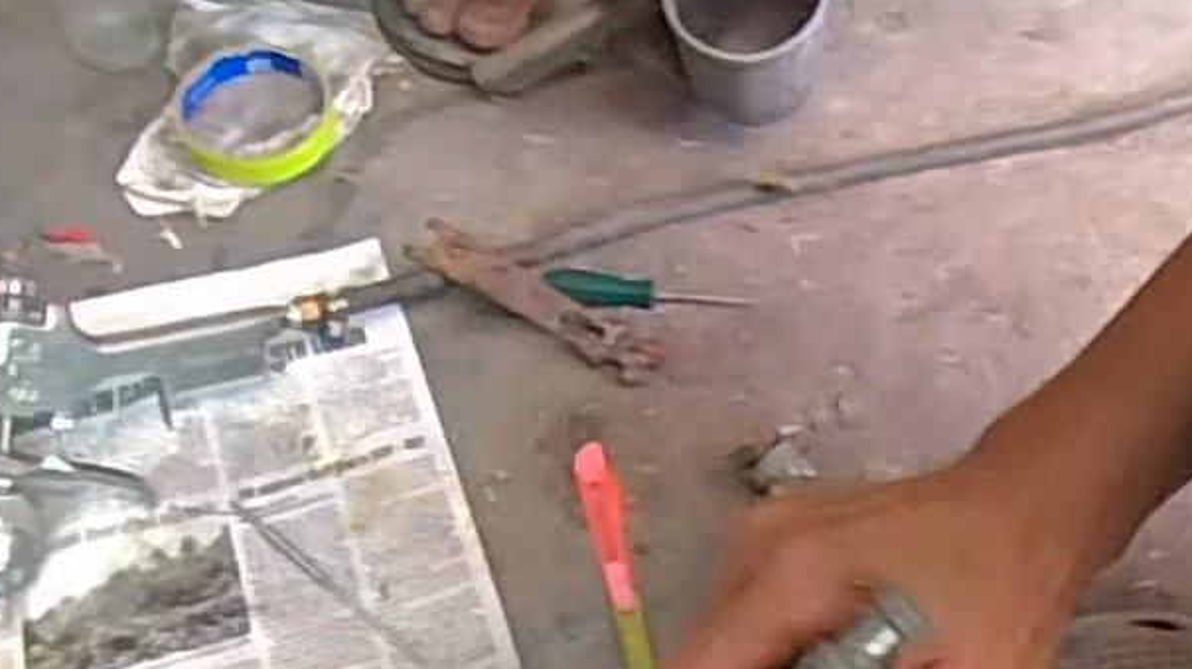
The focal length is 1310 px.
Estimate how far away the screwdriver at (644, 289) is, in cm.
70.1
